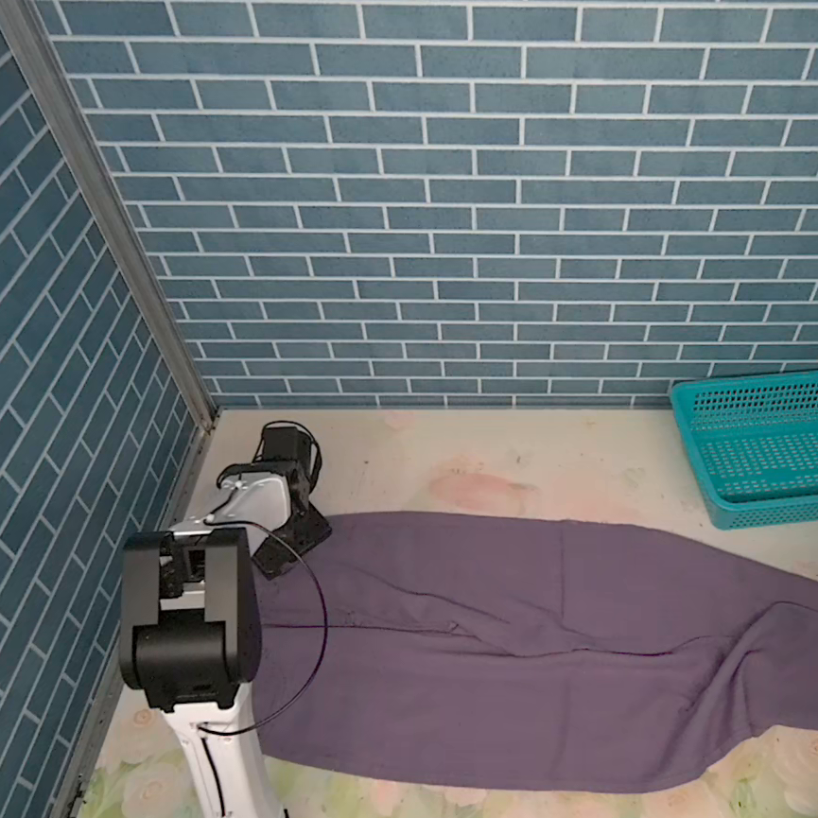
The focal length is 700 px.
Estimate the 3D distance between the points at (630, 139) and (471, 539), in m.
0.597
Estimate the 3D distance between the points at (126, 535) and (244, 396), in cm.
32.7
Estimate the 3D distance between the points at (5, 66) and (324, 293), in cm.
44.9
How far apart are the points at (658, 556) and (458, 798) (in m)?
0.445
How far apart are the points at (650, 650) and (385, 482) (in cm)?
48.9
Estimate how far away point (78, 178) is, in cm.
90.5
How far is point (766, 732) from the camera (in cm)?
87.1
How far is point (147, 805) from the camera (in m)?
0.820
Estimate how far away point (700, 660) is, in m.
0.918
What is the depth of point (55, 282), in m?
0.865
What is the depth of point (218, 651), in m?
0.543
